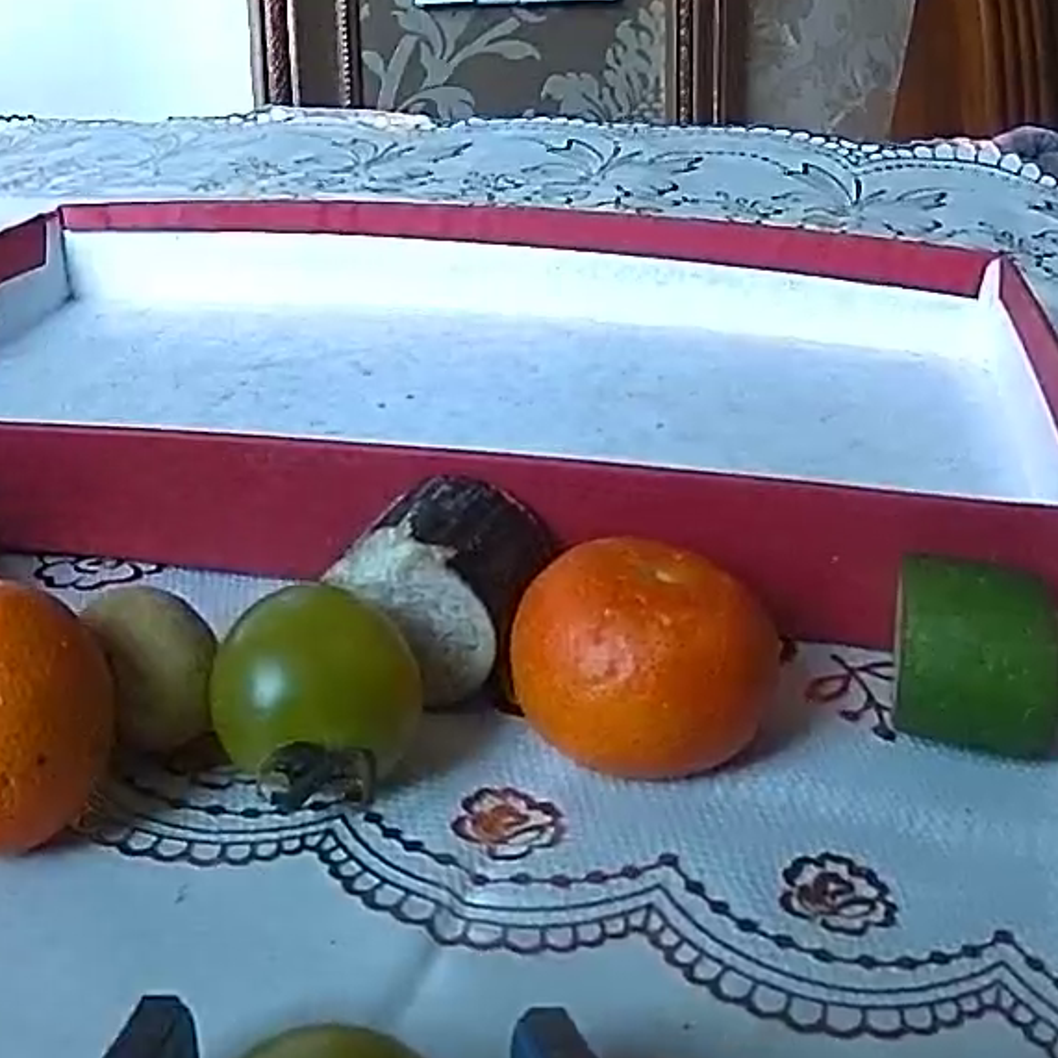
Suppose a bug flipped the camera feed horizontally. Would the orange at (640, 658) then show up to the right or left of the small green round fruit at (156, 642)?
left
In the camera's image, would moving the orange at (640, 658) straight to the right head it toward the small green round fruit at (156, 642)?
no
